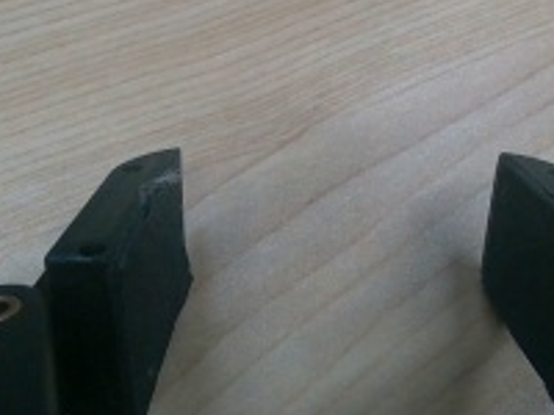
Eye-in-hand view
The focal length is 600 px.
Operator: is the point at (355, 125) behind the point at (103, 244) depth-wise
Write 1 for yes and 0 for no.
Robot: 1
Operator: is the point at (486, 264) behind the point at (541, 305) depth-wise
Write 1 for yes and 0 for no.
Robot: 1
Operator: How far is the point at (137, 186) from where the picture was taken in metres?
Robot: 0.081 m
